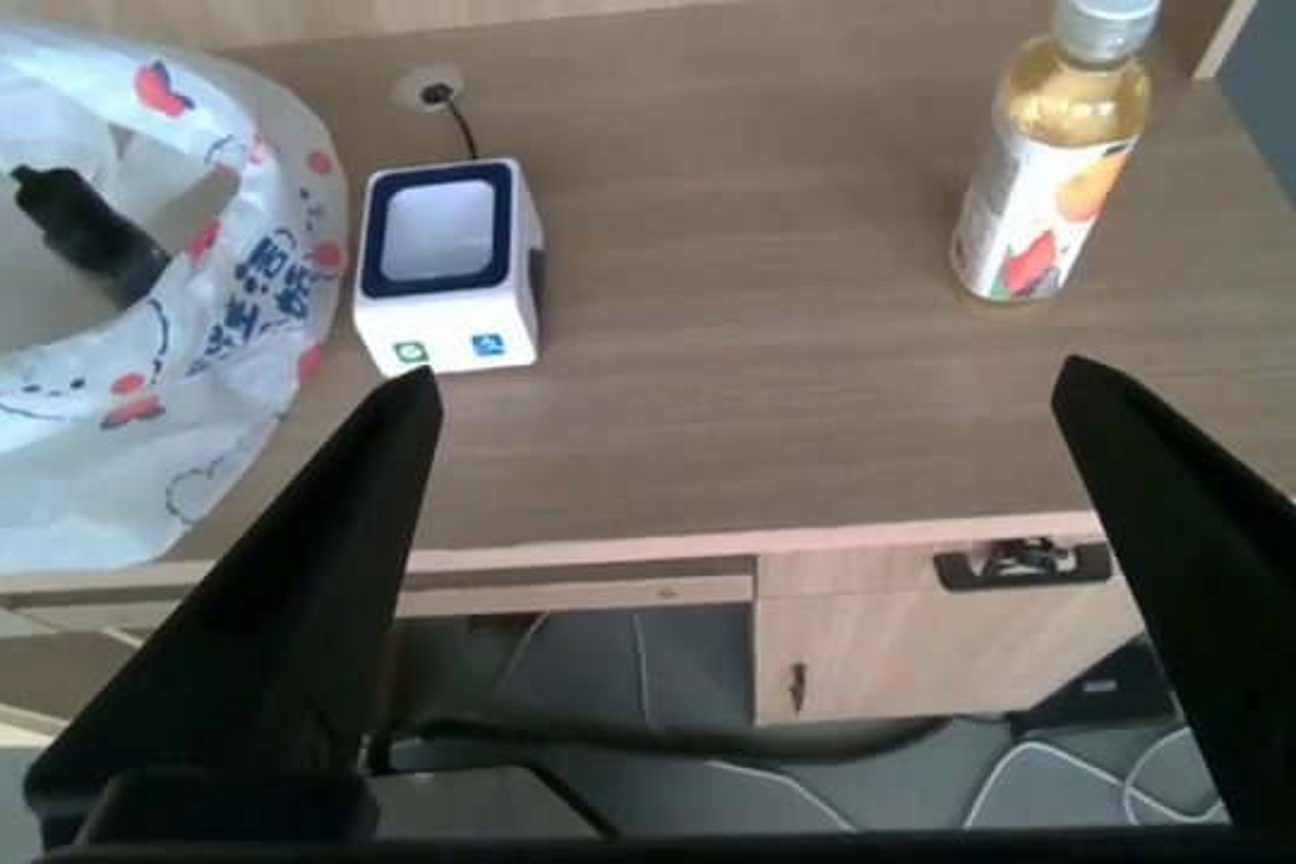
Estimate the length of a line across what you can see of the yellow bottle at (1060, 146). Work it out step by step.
Actual size ≈ 6.6 cm
Opposite edges: (991, 126), (1125, 165)
Apparent size = sqrt((1125 - 991)^2 + (165 - 126)^2) = 140 px
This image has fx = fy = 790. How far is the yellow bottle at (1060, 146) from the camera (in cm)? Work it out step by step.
Distance from the camera = focal length * actual size / apparent size = 790 * 6.6 / 140 = 37.2 cm
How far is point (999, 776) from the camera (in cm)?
100.3
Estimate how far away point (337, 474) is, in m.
0.096
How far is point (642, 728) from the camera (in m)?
1.042
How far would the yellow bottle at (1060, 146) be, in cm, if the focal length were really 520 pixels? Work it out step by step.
Distance from the camera = focal length * actual size / apparent size = 520 * 6.6 / 140 = 24.5 cm
